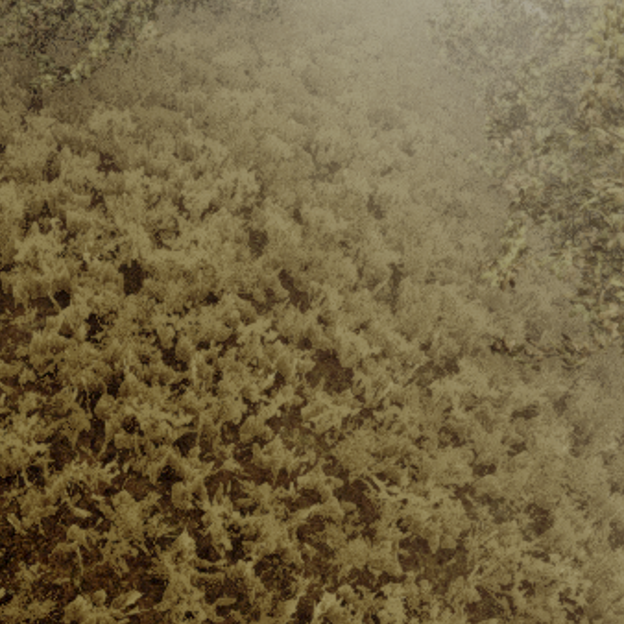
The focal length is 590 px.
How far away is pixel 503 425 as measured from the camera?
692 cm

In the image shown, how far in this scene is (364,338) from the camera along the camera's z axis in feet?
23.3

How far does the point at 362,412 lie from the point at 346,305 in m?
1.35

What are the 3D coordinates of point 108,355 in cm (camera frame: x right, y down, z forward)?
(-198, 40, 583)

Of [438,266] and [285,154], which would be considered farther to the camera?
[285,154]

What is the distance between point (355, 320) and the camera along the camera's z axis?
23.2ft

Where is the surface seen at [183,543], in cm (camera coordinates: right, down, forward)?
(-104, 186, 499)

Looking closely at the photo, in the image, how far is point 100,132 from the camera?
8019 mm

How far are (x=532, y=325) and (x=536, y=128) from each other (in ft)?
9.41

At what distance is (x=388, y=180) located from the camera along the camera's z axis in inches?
354

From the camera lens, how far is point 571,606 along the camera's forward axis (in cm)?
565

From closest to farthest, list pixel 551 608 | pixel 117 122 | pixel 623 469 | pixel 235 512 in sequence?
1. pixel 235 512
2. pixel 551 608
3. pixel 623 469
4. pixel 117 122

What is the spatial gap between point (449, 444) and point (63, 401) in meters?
4.07

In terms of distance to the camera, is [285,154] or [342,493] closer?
[342,493]

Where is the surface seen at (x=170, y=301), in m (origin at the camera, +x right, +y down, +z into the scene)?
(-1.54, -0.13, 6.50)

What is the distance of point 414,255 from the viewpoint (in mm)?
8042

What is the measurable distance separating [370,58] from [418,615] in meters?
10.6

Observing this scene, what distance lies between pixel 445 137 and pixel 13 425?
8619 millimetres

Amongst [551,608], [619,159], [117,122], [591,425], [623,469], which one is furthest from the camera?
[117,122]

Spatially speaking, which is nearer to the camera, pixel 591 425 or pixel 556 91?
pixel 591 425

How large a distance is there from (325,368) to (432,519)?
197 cm

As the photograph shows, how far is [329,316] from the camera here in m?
7.16

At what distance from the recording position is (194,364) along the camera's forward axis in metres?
6.09
